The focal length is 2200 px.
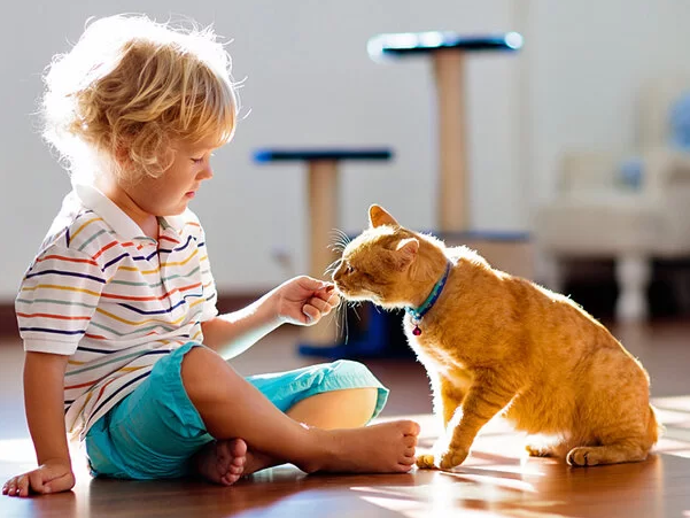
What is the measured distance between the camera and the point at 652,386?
5114mm

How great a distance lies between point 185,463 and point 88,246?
1.29 ft

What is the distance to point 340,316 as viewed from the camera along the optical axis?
7.24 meters

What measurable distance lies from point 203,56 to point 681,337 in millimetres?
4514

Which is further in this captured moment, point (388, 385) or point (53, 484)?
point (388, 385)

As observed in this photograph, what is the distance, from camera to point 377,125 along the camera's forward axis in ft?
31.3

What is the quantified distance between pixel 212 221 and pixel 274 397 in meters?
5.87

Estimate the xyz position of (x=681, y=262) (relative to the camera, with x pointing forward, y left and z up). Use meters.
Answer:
(9.75, -1.49, -0.02)

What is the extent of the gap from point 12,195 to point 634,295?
2549mm

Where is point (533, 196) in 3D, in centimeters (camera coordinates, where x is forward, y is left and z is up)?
(986, -84, 28)

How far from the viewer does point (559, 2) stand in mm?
9845

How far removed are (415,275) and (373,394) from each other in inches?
12.4

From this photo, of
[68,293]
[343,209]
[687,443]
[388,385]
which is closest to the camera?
[68,293]

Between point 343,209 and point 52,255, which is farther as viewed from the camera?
point 343,209

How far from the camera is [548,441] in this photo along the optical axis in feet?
11.3

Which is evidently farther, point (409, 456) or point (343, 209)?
point (343, 209)

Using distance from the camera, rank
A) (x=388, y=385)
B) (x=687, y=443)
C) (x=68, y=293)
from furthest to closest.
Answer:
(x=388, y=385) → (x=687, y=443) → (x=68, y=293)

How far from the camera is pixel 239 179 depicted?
30.2 ft

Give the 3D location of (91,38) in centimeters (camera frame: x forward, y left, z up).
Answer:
(324, 37, 33)

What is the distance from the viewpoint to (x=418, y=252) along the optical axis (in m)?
3.25

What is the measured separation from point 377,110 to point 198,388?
21.9 ft

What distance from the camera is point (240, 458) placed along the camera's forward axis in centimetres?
301

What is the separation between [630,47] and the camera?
10029 mm
